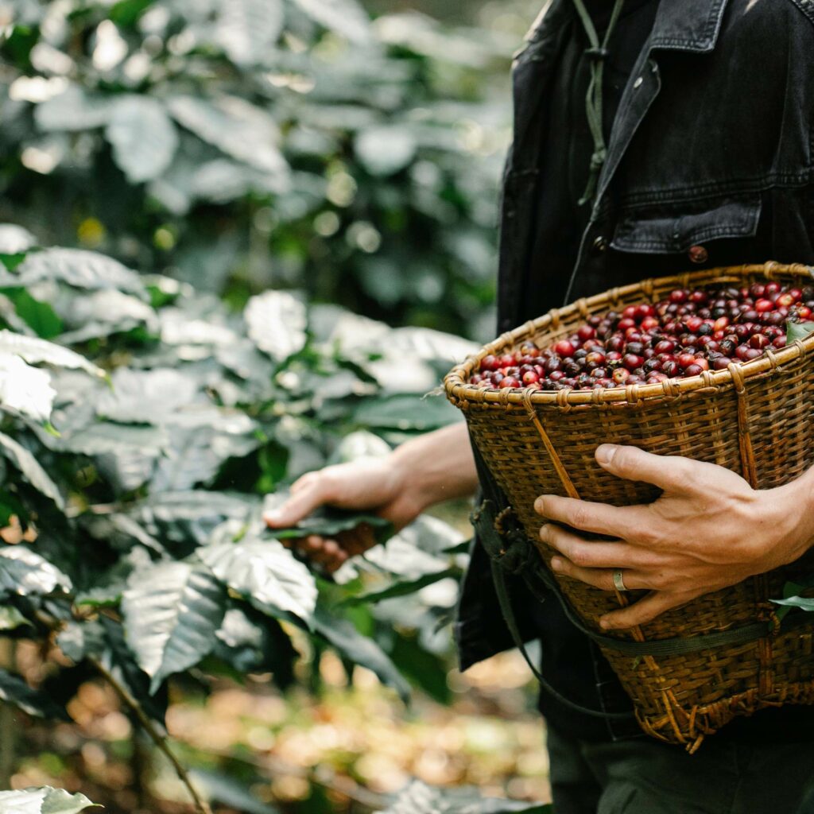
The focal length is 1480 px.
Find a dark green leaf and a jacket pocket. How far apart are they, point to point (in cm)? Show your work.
Dark green leaf: pixel (171, 616), depth: about 118.0 cm
Jacket pocket: pixel (685, 227), depth: about 114.8 cm
Difference across the image: about 50.8 cm
Depth difference = 118.0 - 114.8 = 3.2 cm
Distance = sqrt(difference across the image^2 + depth difference^2) = sqrt(50.8^2 + 3.2^2) = 50.9 cm
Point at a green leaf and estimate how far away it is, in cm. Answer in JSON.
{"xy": [78, 271], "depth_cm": 134.9}
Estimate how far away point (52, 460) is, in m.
1.30
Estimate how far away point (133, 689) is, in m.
1.25
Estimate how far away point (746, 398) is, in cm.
100.6
